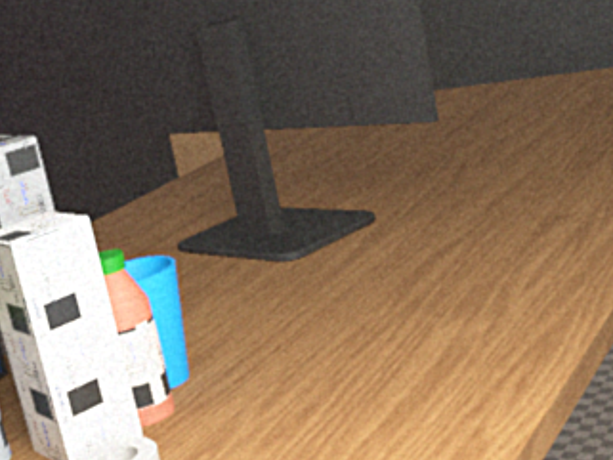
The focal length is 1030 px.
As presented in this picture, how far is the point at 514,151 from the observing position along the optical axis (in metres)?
1.529

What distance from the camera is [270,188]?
4.242 ft

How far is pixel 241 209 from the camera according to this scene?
1319 millimetres

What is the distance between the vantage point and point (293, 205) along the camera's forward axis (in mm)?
1478

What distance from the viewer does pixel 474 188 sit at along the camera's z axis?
1381mm

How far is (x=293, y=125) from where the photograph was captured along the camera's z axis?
124.8 cm

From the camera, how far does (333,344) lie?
0.950m

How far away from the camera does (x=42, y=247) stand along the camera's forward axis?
754 mm

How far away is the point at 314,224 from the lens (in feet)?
4.328
